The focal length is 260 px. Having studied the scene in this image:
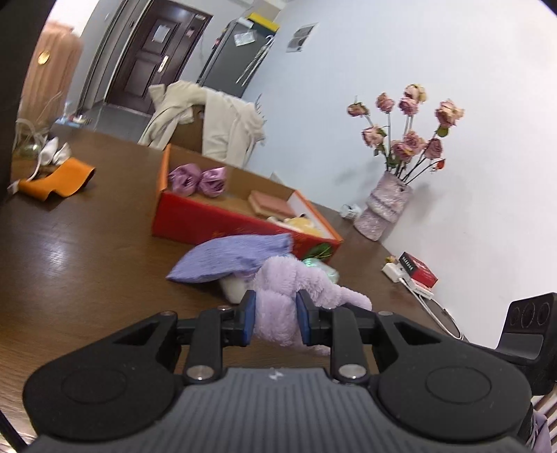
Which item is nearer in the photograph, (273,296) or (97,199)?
(273,296)

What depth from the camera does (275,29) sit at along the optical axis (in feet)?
7.937

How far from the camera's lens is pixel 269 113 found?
2.008 meters

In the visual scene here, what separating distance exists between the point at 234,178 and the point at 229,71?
265.3 centimetres

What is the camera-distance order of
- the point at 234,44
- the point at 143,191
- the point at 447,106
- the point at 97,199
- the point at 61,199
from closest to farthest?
the point at 61,199 < the point at 97,199 < the point at 143,191 < the point at 447,106 < the point at 234,44

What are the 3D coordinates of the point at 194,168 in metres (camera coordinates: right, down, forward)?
(-0.166, -0.126, 0.486)

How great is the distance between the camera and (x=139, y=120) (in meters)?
3.306

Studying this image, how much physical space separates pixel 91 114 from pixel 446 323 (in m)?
4.158

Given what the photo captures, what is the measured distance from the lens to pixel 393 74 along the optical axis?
39.00 inches

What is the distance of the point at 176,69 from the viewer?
3538 mm

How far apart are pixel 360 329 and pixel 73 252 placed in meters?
0.294

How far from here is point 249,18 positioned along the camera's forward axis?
7.532 ft

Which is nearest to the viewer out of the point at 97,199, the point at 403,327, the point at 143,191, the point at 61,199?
the point at 403,327

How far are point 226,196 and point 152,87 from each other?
80.4 centimetres

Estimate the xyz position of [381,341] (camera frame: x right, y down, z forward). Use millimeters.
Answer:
(37, 39, 81)

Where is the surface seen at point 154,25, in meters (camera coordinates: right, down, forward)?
(-2.058, -3.432, 2.895)

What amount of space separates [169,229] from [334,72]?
1534 millimetres

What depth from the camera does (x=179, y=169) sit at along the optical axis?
0.459 metres

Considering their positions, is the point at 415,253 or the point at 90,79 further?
the point at 90,79

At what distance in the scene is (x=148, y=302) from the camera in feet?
0.777

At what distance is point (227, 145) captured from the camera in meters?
1.141

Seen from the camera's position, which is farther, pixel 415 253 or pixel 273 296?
pixel 415 253

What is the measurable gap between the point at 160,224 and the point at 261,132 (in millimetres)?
981
